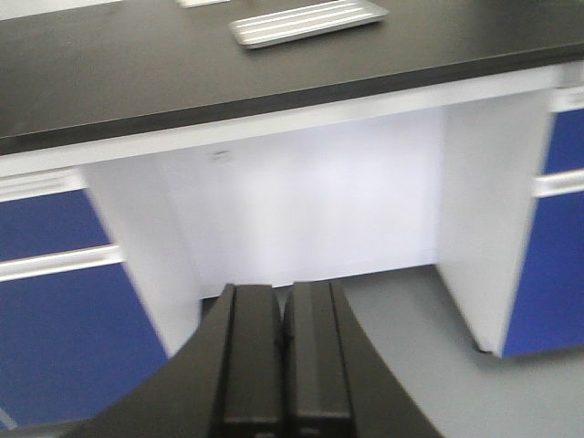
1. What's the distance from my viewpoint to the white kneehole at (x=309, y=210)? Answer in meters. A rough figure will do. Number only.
1.15
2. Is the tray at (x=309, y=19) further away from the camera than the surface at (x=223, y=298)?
yes
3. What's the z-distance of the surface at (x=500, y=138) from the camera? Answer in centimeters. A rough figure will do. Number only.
77
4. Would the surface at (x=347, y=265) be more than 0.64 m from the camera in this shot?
yes
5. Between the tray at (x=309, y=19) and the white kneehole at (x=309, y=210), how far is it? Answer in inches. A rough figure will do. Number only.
21
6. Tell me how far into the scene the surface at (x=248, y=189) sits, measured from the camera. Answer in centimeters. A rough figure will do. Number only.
109
